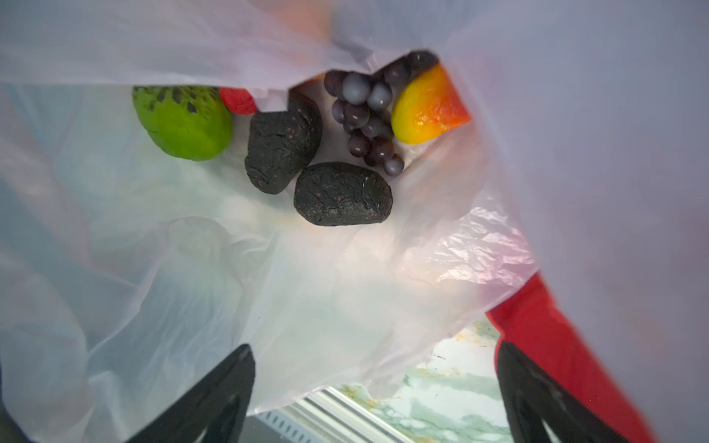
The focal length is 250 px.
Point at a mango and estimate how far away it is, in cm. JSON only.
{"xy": [425, 111], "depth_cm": 16.5}
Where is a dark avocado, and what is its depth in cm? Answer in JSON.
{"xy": [283, 146], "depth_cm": 18.7}
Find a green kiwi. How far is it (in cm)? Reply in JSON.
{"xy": [184, 123], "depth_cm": 19.2}
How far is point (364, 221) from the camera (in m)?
0.20
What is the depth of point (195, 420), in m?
0.06
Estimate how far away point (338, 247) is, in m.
0.26
